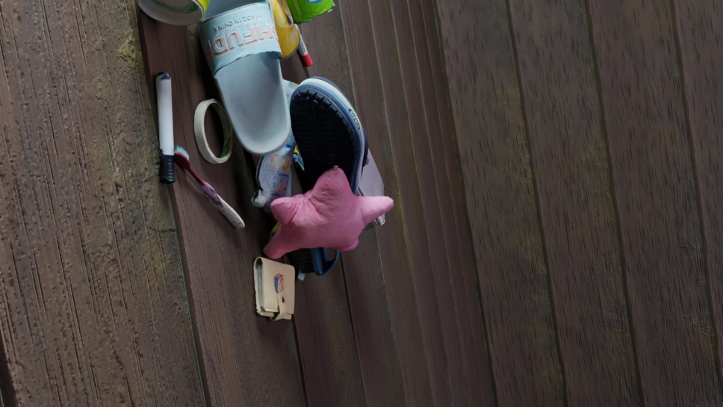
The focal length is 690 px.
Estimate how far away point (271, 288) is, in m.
1.003
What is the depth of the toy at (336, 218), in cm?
99.3
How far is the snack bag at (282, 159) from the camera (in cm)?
99.1
